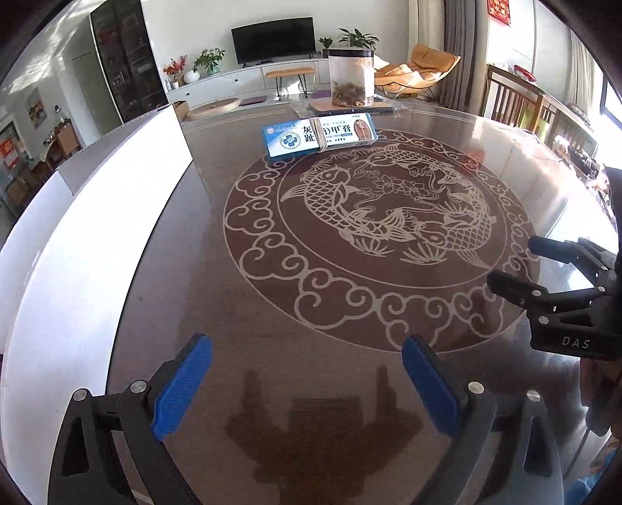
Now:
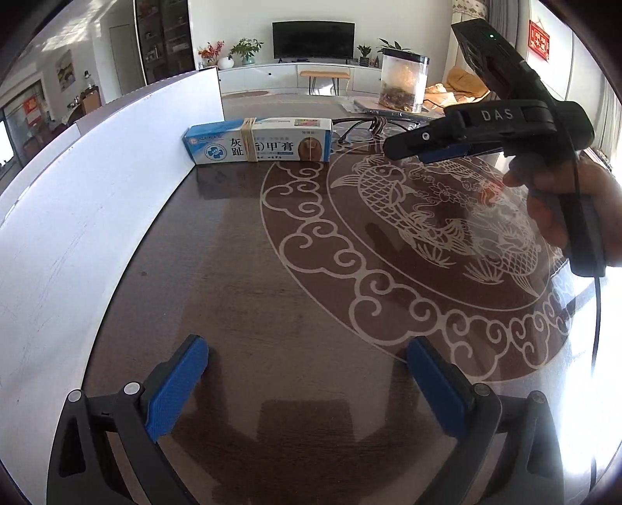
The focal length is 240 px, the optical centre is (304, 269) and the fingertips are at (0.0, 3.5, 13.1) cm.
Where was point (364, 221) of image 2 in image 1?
[308, 227]
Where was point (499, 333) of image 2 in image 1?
[440, 308]
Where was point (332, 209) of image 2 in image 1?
[281, 221]
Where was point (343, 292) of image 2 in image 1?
[289, 290]
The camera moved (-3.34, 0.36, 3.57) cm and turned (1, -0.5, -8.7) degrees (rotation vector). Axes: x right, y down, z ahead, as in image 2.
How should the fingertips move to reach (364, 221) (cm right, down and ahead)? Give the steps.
In image 1: (308, 227)
Lens distortion: small
With the camera's turn undone = (308, 227) rotated by (-1, 0.5, 8.7) degrees = (316, 233)
Parallax in x = 316 - 364 = -48 px
Pixels from centre = 316 - 304 = 12 px
Depth = (focal length * move right - pixels from centre * move ahead) / parallax = (240 * (-3.34) - 12 * 3.57) / (-48) = (-801.6 - 42.84) / (-48) = -844.44 / (-48) = 17.6 cm
Right of the camera ≈ 4.6 cm
Down from the camera ≈ -3.7 cm
Offset = (right, down, depth) - fingertips = (4.6, -3.7, 17.6) - (0.0, 3.5, 13.1) = (4.6, -7.2, 4.5) cm
Between the fingers? no
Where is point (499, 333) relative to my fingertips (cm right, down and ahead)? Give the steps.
In image 1: (440, 308)
Lens distortion: too large to triangulate
Estimated depth ≈ 11.3 cm
Right of the camera ≈ 12.6 cm
Down from the camera ≈ 4.1 cm
Offset = (right, down, depth) - fingertips = (12.6, 4.1, 11.3) - (0.0, 3.5, 13.1) = (12.6, 0.6, -1.8) cm
Between the fingers? no
